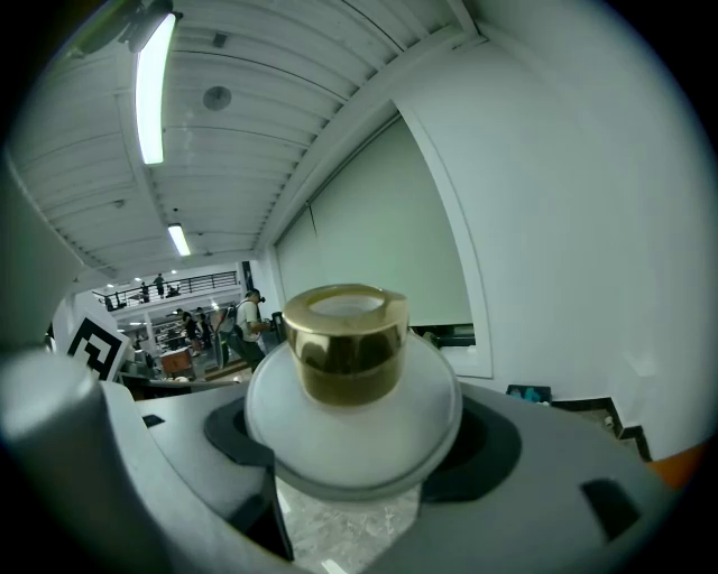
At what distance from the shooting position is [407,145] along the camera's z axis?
1247mm

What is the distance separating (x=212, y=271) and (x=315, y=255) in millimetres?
5049

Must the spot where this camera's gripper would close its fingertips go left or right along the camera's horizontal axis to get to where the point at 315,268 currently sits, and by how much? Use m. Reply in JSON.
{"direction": "left", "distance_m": 0.641}

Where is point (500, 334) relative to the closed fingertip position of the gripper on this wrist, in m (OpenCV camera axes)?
(0.888, 0.224, 0.740)

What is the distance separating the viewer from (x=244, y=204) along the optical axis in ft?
7.759

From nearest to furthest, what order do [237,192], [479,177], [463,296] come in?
[479,177] → [463,296] → [237,192]

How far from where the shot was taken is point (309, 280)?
2.762 m

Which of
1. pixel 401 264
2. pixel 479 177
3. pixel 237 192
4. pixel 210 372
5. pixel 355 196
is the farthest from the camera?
pixel 210 372

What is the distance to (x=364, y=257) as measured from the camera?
1.834 m

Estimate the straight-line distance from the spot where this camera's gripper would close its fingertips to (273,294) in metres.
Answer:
4.081

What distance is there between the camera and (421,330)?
1529mm

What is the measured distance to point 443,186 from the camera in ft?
3.163

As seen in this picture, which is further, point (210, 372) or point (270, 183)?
point (210, 372)

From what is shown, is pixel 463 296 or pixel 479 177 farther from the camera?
pixel 463 296

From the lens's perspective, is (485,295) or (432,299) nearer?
(485,295)

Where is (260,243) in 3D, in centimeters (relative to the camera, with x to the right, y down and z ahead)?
(-239.0, -113.5, 377.6)

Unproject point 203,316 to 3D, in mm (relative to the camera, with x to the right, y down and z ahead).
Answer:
(-5098, 890, 4435)

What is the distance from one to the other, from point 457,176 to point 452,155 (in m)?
0.165

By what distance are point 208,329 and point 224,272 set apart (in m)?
1.999

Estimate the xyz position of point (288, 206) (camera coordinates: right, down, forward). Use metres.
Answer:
(-1.127, -1.358, 2.501)

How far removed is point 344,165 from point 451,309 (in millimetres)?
2008

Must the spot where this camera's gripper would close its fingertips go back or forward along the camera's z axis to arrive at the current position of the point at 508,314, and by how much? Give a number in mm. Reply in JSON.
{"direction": "forward", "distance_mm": 699}

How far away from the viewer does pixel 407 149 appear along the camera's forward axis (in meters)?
1.258

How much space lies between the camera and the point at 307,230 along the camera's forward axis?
257.8cm

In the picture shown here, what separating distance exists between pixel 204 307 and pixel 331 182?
578.1 cm

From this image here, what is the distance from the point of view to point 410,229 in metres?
1.408

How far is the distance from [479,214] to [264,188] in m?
2.843
